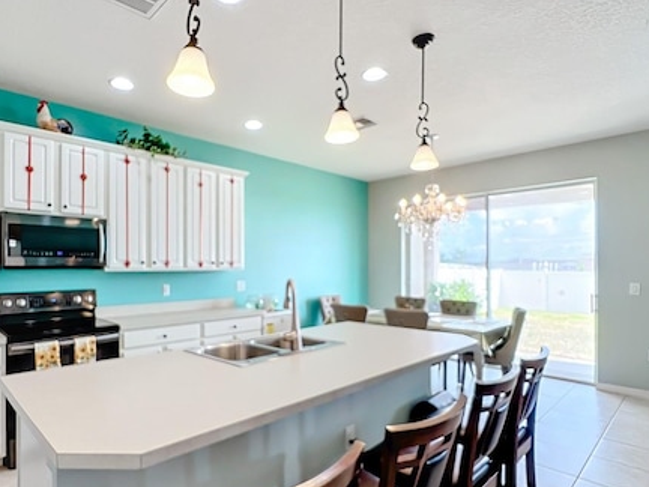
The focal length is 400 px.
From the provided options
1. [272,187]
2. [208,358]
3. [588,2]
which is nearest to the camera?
[208,358]

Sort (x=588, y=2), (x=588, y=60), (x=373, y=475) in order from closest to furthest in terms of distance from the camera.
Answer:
(x=373, y=475) < (x=588, y=2) < (x=588, y=60)

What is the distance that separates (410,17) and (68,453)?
2.57m

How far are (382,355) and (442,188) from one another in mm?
4533

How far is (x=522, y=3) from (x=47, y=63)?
9.70 feet

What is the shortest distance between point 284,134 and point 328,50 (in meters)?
1.74

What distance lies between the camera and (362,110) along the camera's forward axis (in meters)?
3.76

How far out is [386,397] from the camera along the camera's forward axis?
7.34ft

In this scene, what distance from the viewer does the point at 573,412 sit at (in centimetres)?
403

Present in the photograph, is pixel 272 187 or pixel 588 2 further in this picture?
pixel 272 187

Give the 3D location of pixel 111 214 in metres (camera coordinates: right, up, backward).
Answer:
(-1.86, 0.25, -3.29)

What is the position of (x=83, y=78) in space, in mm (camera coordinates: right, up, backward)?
(-1824, 1236, -2855)

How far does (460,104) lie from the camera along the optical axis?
12.2 feet

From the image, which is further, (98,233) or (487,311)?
(487,311)

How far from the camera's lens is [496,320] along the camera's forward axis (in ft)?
15.7

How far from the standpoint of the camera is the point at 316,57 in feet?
9.14

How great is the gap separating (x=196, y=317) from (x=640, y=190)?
15.7 feet

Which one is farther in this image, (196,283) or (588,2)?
(196,283)

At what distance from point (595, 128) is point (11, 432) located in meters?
5.86

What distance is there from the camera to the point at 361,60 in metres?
2.85

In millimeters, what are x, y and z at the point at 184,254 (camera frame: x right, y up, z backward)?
(-1409, -114, -3810)

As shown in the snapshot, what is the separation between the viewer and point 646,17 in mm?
2573

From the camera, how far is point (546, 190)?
547 centimetres
